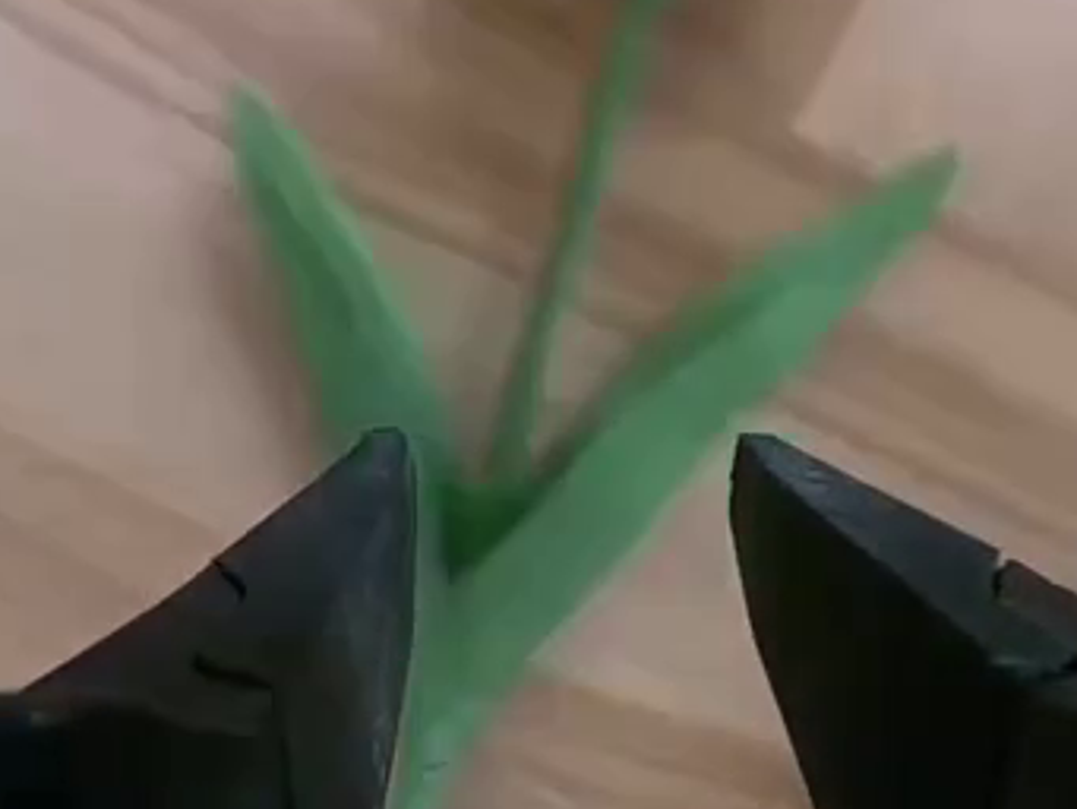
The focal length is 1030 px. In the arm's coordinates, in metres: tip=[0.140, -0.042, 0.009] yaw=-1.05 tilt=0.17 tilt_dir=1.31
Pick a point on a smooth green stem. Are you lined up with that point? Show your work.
Smooth green stem: at (506, 497)
Where the gripper would land: (601, 391)
Error right in the picture ~ -0.013 m
Error up in the picture ~ -0.016 m
Picture right, in the arm's axes = (cos(yaw), sin(yaw)) = (cos(-1.05), sin(-1.05)) = (0.498, -0.867)
Picture up, in the arm's axes = (-sin(yaw), cos(yaw)) = (0.867, 0.498)
Move = error right * picture right + error up * picture up = -0.013 * (0.498, -0.867) + (-0.016) * (0.867, 0.498) = (-0.020, 0.003) m
New position = tip + move = (0.140, -0.042) + (-0.020, 0.003) = (0.120, -0.039) m
Length of the move = sqrt((-0.020)**2 + 0.003**2) = 0.02022 m
Lined up (within 0.02 m)? 0.02022 >= 0.02, so no
